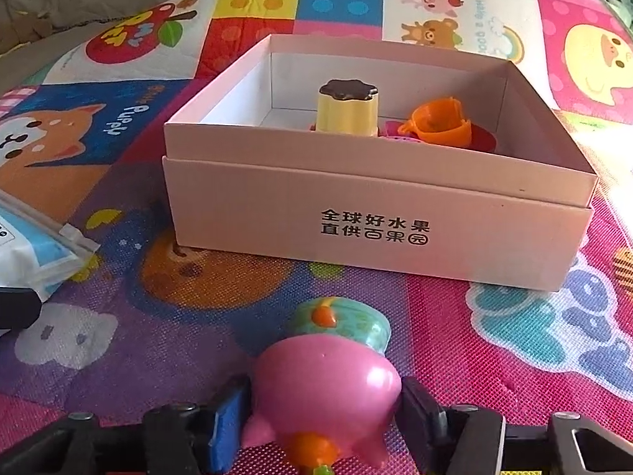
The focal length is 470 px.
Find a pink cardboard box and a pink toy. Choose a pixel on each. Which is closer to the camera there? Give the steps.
Pink cardboard box: at (365, 228), depth ≈ 20.8 cm
Pink toy: at (325, 402), depth ≈ 11.4 cm
Compare the depths: 11.4 < 20.8
Closer to the camera: pink toy
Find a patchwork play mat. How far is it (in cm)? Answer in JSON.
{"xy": [533, 327], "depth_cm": 20.1}
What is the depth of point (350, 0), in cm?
48.1
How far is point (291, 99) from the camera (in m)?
0.369
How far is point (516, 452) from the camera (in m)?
0.088
